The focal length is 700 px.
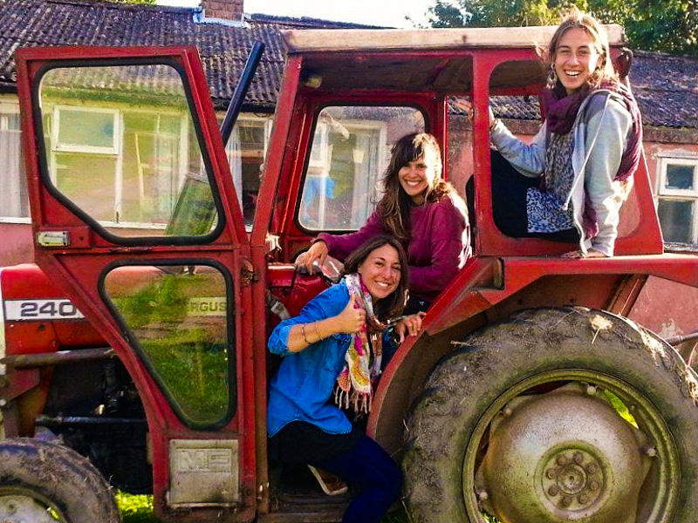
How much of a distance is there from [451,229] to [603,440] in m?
1.06

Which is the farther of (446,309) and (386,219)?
(386,219)

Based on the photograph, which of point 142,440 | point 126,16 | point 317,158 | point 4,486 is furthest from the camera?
point 126,16

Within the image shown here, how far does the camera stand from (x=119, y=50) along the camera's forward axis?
2.60 metres

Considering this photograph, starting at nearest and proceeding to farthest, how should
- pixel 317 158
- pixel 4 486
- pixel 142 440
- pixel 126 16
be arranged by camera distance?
pixel 4 486
pixel 142 440
pixel 317 158
pixel 126 16

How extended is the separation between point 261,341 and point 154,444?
588 millimetres

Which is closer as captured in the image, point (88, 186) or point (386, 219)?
point (88, 186)

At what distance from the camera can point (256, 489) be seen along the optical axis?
9.09ft

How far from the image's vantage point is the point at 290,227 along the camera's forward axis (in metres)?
4.20

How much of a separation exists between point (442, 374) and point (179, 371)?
3.45 ft

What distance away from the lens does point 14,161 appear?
10258 mm

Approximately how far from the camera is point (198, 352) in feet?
9.16

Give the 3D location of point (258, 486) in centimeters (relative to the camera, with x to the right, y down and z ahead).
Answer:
(-36, 90, 278)

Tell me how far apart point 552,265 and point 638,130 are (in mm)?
618

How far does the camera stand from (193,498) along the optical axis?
2.74 meters

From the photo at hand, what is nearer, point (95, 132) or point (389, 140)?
point (95, 132)

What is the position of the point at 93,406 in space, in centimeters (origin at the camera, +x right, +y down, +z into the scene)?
(-118, 67, 322)

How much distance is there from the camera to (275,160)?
9.05 feet

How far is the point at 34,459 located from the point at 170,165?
1247 millimetres

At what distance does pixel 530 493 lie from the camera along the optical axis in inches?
107

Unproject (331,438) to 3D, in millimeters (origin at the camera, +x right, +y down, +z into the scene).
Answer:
(-71, 703, 2770)

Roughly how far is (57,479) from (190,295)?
33.2 inches

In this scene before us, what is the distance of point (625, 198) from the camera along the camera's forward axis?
271 cm
